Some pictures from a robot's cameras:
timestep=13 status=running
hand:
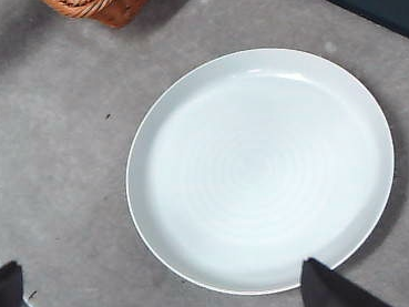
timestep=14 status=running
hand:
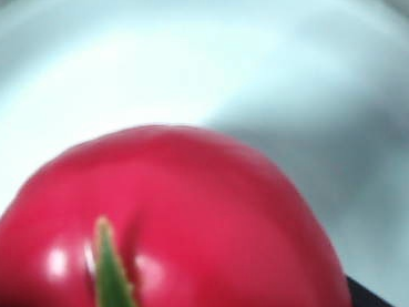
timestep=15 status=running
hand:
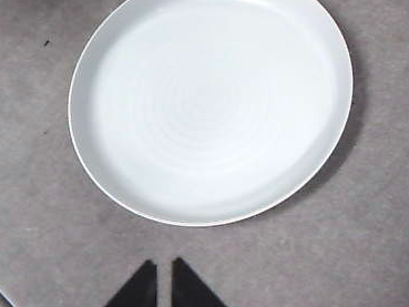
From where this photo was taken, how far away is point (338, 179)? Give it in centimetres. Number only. 30.7
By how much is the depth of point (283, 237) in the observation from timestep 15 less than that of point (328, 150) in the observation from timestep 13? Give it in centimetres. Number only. 5.3
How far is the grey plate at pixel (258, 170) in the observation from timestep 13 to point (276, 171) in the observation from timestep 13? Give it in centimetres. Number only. 1.3
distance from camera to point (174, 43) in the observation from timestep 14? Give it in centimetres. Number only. 15.0
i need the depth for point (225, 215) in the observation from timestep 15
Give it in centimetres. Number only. 30.2
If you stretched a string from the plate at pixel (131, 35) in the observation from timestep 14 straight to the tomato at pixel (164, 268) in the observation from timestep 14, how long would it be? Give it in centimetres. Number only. 8.9
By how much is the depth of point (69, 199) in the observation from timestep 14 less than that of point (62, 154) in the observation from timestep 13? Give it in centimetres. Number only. 33.7
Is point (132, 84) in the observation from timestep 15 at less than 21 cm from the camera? No
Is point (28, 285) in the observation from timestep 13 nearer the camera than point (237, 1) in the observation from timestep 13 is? Yes
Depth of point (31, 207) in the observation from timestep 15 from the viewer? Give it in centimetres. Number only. 33.7
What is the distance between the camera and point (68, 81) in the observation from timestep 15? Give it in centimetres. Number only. 36.8
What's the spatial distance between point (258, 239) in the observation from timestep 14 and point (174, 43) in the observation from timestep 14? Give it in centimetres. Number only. 8.2
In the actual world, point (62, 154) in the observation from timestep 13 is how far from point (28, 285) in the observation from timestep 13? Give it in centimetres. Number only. 11.2
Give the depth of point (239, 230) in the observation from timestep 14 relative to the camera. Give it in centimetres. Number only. 8.6
